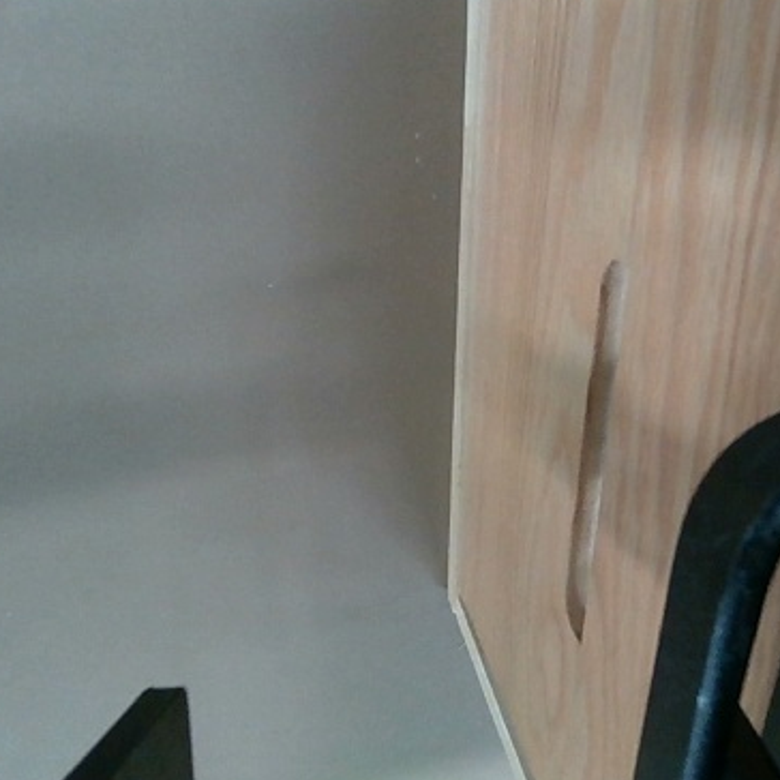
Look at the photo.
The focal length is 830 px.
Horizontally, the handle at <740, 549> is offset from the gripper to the right.
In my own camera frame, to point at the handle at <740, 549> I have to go up.
